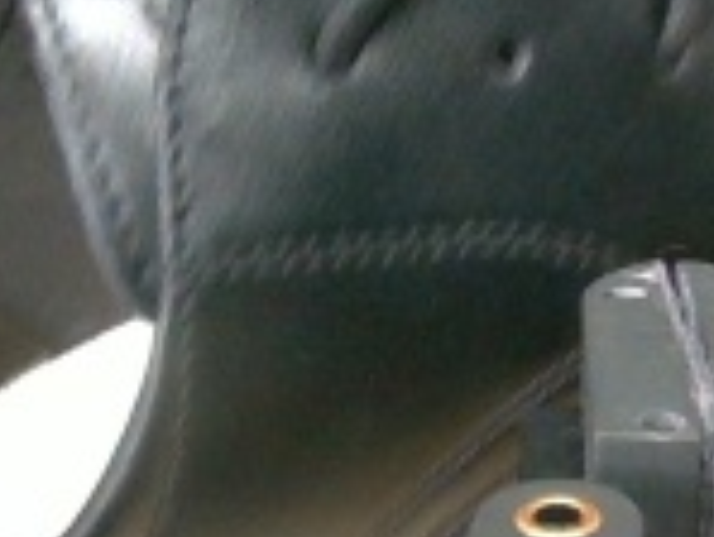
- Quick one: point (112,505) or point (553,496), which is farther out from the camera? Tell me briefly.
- Point (112,505), it's more distant.
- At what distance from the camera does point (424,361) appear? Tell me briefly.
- It's roughly 102 mm from the lens.
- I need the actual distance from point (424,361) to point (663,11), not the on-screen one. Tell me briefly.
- Close to 43 mm.
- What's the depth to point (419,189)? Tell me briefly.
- About 112 mm from the camera.
